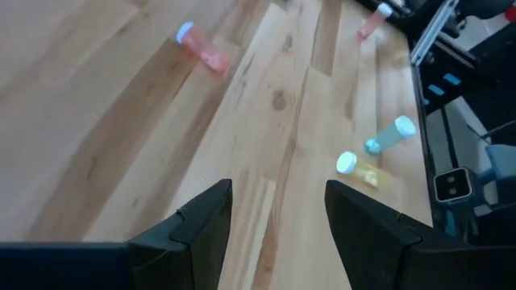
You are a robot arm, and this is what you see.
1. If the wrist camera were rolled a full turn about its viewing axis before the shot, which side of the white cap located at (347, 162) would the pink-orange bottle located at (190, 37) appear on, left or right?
left
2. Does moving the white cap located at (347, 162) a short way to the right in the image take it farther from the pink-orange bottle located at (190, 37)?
yes
